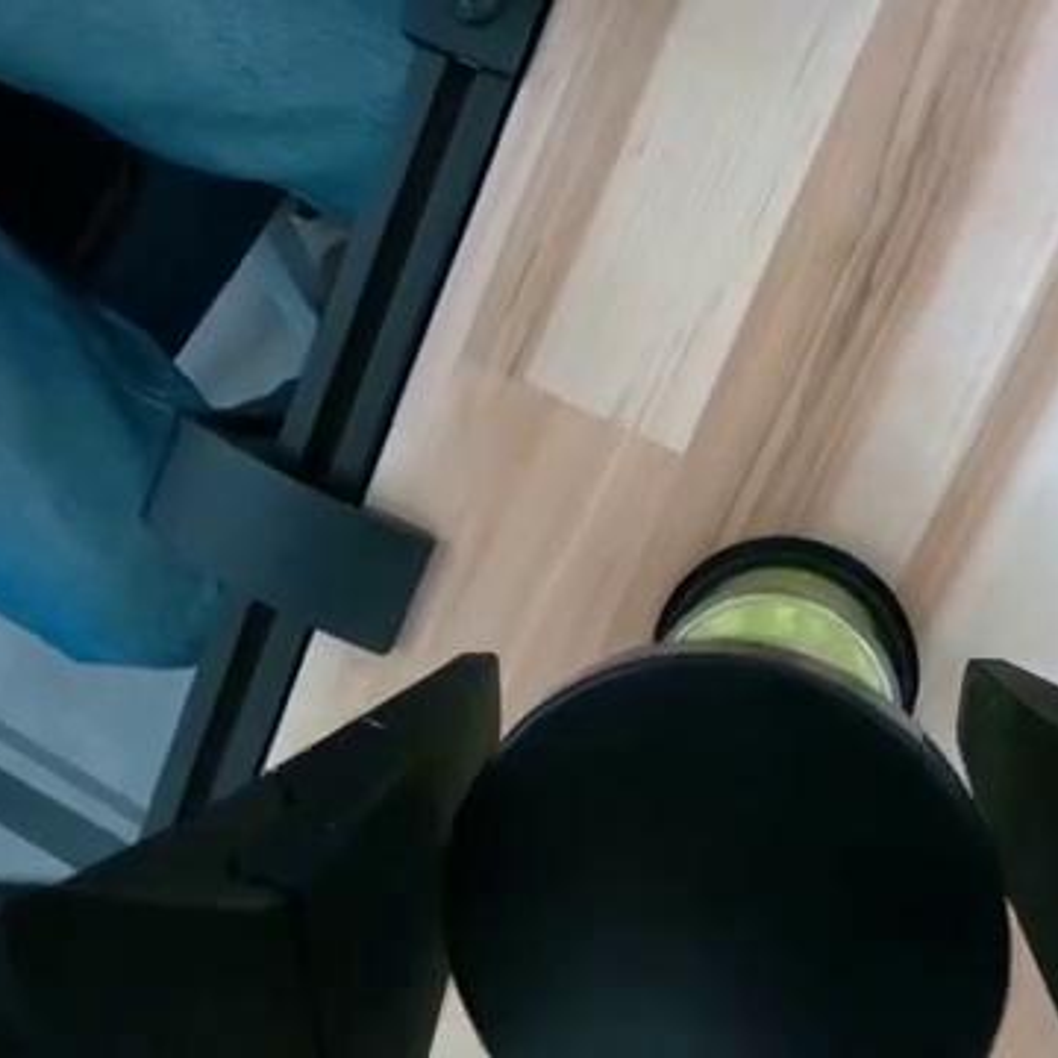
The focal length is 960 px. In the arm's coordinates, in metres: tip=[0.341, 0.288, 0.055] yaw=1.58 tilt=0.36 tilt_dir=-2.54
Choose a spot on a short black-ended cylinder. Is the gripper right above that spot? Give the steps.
Short black-ended cylinder: at (730, 865)
Where the gripper would land: (737, 699)
Offset right in the picture ~ 0.004 m
Offset up in the picture ~ -0.005 m
Picture right, in the arm's axes = (cos(yaw), sin(yaw)) = (cos(1.58), sin(1.58)) = (-0.009, 1.000)
Picture up, in the arm's axes = (-sin(yaw), cos(yaw)) = (-1.000, -0.009)
Move = offset right * picture right + offset up * picture up = 0.004 * (-0.009, 1.000) + (-0.005) * (-1.000, -0.009) = (0.005, 0.004) m
Goal = tip + move = (0.341, 0.288) + (0.005, 0.004) = (0.346, 0.292) m
Length of the move = sqrt(0.005**2 + 0.004**2) = 0.006 m
Lined up (within 0.02 m)? 0.006 < 0.02, so yes
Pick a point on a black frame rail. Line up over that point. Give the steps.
Black frame rail: at (333, 442)
Where the gripper would land: (737, 699)
Offset right in the picture ~ -0.085 m
Offset up in the picture ~ 0.032 m
Picture right, in the arm's axes = (cos(yaw), sin(yaw)) = (cos(1.58), sin(1.58)) = (-0.009, 1.000)
Picture up, in the arm's axes = (-sin(yaw), cos(yaw)) = (-1.000, -0.009)
Move = offset right * picture right + offset up * picture up = -0.085 * (-0.009, 1.000) + 0.032 * (-1.000, -0.009) = (-0.031, -0.085) m
Goal = tip + move = (0.341, 0.288) + (-0.031, -0.085) = (0.310, 0.203) m
Length of the move = sqrt((-0.031)**2 + (-0.085)**2) = 0.090 m
Lined up before moving (within 0.02 m)? 0.090 >= 0.02, so no
